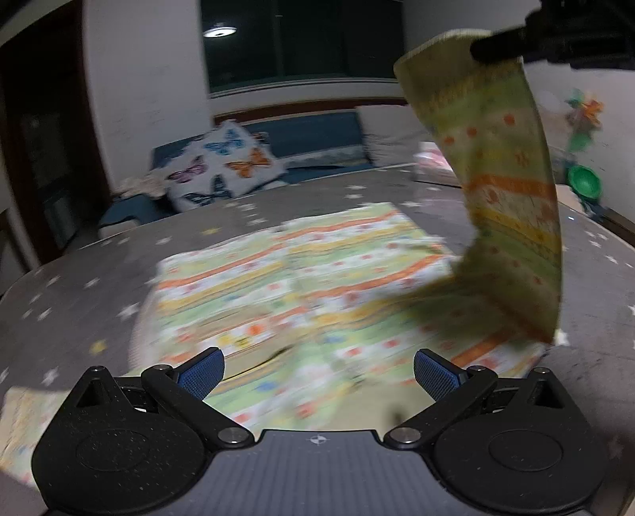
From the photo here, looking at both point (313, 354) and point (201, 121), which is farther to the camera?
point (201, 121)

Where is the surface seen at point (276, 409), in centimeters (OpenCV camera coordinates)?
(-2.9, 8.5, 17.8)

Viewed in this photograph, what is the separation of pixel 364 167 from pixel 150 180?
4.247 feet

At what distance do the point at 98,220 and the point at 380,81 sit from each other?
3.388m

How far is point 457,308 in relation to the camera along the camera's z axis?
0.245 metres

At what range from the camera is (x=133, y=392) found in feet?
0.267

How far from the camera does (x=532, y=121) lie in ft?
0.388

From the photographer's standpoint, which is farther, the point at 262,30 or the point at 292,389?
the point at 262,30

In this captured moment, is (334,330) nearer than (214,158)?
Yes

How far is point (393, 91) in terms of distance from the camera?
240.9 cm

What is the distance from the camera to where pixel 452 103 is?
0.170 metres

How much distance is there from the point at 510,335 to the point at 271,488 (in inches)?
9.37

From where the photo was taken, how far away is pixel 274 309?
271mm

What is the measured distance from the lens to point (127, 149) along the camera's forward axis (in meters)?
1.471

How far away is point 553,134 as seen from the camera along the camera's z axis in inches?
53.29

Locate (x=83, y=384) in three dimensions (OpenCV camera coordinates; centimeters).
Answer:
(-7.9, 3.5, 7.0)

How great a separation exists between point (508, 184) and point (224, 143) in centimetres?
155.8
